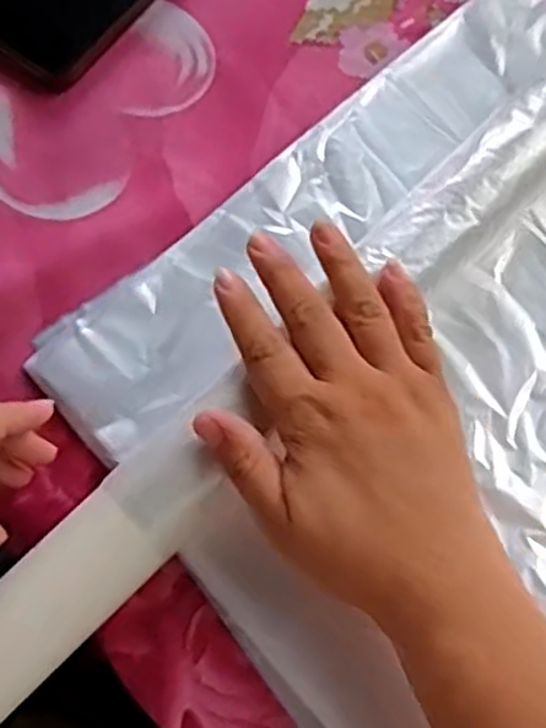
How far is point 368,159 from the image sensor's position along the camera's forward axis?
1.213ft

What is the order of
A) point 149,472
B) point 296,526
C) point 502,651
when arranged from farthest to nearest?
point 149,472 → point 296,526 → point 502,651

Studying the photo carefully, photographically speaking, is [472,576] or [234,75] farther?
[234,75]

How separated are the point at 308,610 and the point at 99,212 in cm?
20.5

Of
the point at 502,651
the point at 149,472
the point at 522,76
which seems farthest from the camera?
the point at 522,76

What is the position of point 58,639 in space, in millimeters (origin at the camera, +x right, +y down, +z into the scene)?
(-79, 103, 307)

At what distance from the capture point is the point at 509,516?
1.081 feet

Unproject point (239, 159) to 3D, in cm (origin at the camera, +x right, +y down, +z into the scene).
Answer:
(-1.5, -9.8, 38.5)

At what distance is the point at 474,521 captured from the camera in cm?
27.4

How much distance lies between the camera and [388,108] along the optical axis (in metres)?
0.375

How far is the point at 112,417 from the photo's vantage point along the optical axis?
1.143 ft

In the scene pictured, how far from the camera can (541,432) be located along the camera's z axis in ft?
1.112

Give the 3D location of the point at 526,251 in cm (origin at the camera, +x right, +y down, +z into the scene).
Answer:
(11.8, -5.2, 36.1)

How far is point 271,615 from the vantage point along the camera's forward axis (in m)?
0.332

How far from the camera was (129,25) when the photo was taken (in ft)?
1.331

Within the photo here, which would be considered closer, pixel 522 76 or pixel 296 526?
pixel 296 526

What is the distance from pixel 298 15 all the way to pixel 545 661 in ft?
1.061

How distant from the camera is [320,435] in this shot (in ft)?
0.937

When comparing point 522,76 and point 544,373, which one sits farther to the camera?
point 522,76

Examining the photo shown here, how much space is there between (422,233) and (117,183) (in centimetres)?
15.1

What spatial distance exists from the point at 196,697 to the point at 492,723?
131mm

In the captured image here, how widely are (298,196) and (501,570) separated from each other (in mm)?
194

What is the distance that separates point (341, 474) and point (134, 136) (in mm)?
207
